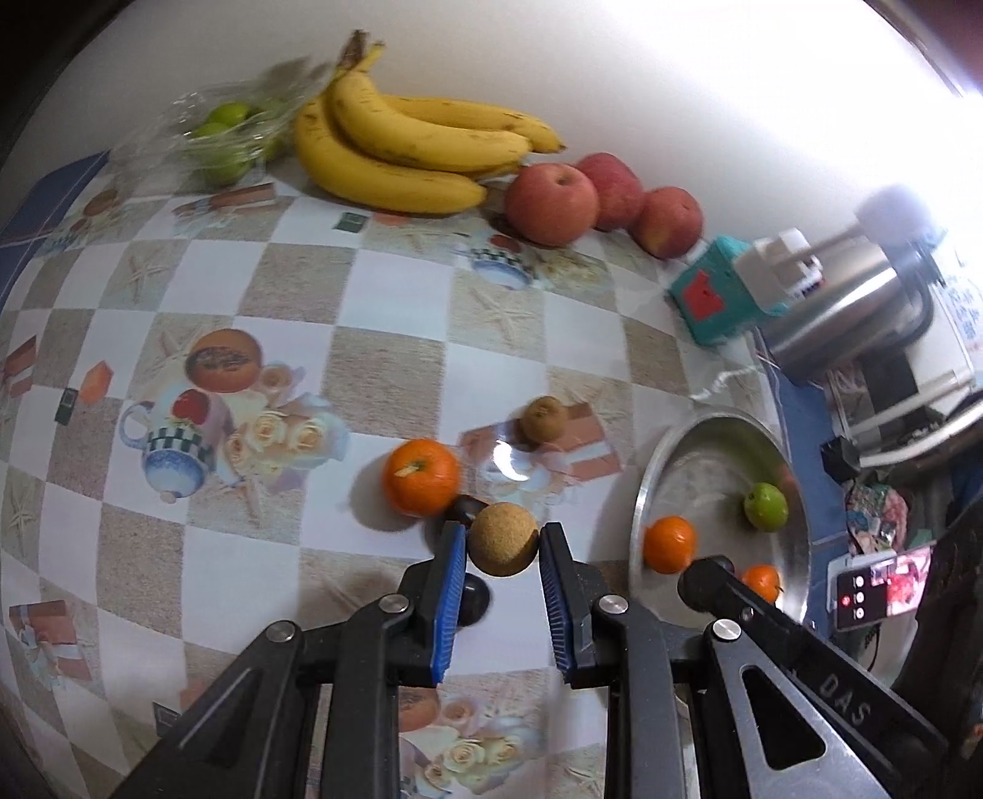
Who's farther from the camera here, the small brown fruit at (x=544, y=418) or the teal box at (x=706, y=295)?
That's the teal box.
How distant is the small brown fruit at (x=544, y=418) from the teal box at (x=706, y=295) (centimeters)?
roughly 21.0 cm
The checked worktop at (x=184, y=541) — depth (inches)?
The camera is 5.3 in from the checked worktop at (x=184, y=541).
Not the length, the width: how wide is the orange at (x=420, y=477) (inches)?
The orange at (x=420, y=477): about 1.4 in.
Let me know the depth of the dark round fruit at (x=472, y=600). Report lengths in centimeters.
The dark round fruit at (x=472, y=600) sits about 16.1 cm away.
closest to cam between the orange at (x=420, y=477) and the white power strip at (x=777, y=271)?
The orange is closer.
